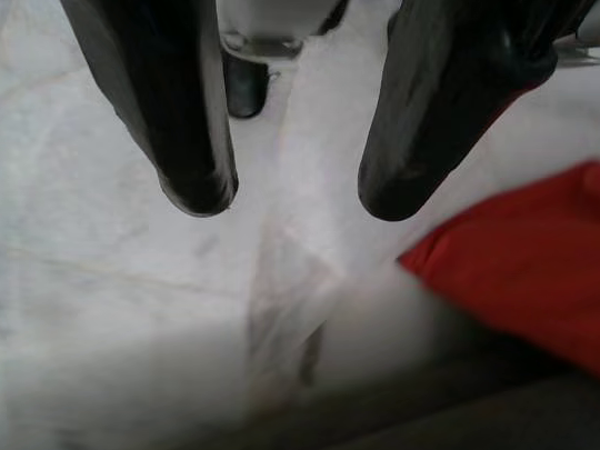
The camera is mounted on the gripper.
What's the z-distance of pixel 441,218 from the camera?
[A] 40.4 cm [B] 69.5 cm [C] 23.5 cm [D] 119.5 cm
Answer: [B]
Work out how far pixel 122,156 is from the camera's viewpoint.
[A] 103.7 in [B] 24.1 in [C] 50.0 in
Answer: [B]
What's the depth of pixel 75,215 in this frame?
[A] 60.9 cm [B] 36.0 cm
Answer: [A]
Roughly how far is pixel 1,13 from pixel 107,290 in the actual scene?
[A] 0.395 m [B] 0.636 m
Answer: [A]
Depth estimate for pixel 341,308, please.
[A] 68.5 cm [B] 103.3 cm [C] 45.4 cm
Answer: [A]
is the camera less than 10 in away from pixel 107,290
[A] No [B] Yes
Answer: [A]
